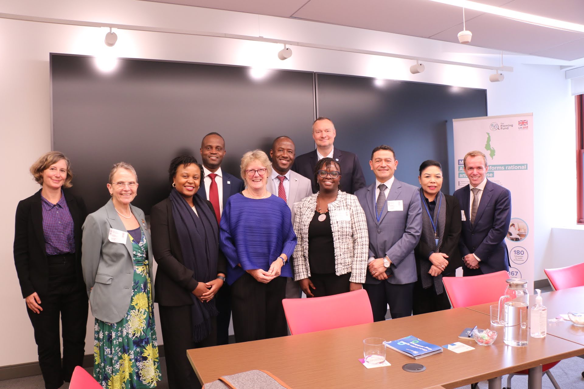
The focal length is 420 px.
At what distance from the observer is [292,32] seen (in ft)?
16.0

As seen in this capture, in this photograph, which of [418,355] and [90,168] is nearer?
[418,355]

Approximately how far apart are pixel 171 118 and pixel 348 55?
2.35 meters

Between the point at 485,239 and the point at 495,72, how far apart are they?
3.60 m

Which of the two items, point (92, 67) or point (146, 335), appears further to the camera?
point (92, 67)

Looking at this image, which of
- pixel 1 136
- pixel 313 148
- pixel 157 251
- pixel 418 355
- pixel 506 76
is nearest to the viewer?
pixel 418 355

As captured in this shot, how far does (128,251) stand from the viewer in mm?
2838

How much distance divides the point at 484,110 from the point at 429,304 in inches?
133

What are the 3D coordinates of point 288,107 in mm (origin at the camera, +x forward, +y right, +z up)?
(4477, -34, 922)

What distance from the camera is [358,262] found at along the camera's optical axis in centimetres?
313

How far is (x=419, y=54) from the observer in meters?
5.59

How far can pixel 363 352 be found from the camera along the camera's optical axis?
1855 mm

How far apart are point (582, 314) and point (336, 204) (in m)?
1.65

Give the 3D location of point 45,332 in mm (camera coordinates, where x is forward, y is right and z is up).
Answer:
(3080, -1795, -1002)

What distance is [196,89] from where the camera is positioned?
4.11 m

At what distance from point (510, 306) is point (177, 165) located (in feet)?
7.55

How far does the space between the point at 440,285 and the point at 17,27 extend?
13.9ft

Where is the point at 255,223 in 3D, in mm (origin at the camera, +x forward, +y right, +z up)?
(3039, -266, -207)

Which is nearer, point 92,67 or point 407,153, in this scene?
point 92,67

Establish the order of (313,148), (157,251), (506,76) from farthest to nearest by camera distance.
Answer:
(506,76) > (313,148) > (157,251)

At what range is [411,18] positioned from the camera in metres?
4.25

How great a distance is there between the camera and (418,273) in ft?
11.4

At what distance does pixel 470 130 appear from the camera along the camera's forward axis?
5.37 metres
